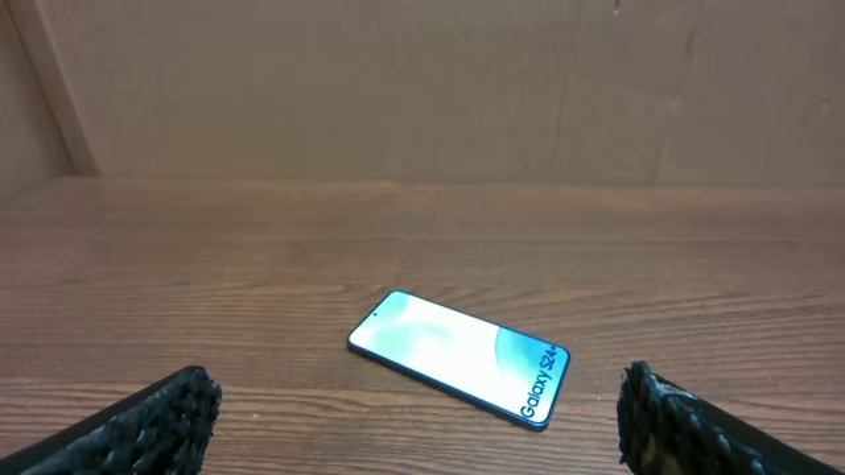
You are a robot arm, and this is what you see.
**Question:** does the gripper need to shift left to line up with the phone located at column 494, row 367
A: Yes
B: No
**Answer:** B

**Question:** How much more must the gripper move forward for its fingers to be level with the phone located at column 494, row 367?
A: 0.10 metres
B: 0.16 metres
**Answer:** B

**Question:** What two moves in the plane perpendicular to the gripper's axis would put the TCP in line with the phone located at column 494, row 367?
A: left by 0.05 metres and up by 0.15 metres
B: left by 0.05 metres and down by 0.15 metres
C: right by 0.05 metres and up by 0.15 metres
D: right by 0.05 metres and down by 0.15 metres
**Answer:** D

